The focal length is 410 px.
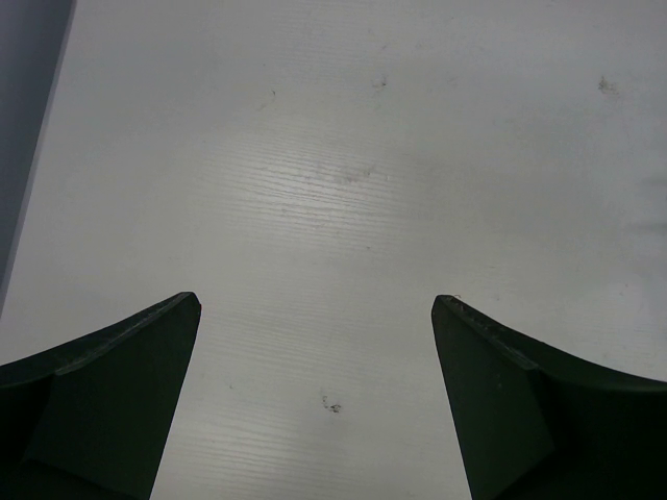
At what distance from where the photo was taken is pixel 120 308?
331mm

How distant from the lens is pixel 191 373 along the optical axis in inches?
12.74

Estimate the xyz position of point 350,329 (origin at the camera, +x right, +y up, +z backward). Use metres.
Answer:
(0.016, -0.058, -0.326)

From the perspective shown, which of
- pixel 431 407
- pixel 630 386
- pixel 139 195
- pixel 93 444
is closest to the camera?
pixel 630 386

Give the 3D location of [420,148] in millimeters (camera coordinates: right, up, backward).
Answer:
(76, 91, -344)

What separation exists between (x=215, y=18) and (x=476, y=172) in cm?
27.0

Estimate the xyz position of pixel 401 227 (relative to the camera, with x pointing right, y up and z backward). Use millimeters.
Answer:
(59, 24, -335)

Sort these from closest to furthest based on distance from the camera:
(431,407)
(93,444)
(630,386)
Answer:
1. (630,386)
2. (93,444)
3. (431,407)

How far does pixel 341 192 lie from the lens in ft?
1.116

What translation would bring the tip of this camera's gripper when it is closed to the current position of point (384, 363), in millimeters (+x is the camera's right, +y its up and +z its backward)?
(48, -67, -172)

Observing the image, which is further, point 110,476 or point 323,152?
point 323,152

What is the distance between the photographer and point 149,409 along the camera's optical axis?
110 millimetres

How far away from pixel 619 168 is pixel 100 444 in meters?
0.402

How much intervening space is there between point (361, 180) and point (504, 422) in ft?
0.890

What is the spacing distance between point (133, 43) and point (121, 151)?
10.2 cm

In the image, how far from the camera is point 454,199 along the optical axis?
33.7 cm

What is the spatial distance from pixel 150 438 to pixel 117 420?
0.069 feet

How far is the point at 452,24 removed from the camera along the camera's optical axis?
0.358 m

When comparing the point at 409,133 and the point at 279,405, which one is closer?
the point at 279,405

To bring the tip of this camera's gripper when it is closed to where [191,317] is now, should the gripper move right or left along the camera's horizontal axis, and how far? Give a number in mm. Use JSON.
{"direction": "left", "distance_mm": 43}

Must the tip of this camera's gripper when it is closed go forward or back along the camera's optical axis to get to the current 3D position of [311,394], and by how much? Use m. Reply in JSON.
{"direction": "forward", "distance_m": 0.171}

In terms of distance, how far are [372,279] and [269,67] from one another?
0.207 metres

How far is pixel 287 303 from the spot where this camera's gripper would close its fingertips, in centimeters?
18.3

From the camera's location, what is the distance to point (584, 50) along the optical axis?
1.155 ft

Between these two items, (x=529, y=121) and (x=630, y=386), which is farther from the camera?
(x=529, y=121)

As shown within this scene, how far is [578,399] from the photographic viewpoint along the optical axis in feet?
0.206

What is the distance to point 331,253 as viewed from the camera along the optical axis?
334 millimetres
